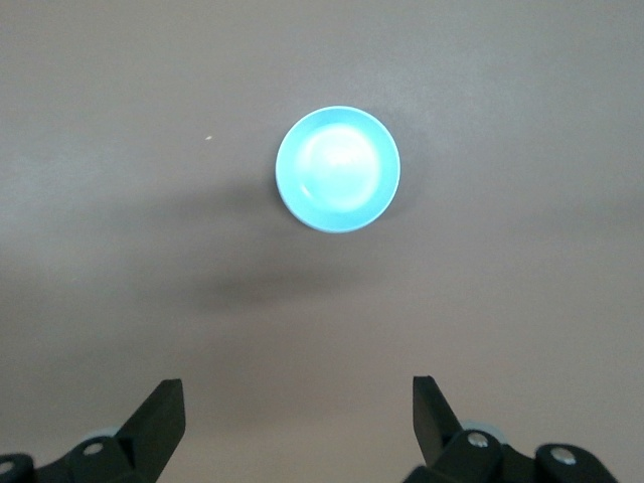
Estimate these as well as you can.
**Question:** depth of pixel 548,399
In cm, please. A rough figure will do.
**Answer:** 47 cm

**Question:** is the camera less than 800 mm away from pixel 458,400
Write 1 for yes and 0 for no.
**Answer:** 1

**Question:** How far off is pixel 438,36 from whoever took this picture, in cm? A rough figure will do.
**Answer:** 39 cm

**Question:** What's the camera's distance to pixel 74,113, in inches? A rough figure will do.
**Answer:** 16 in

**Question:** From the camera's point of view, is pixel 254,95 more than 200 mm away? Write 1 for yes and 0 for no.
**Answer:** 1

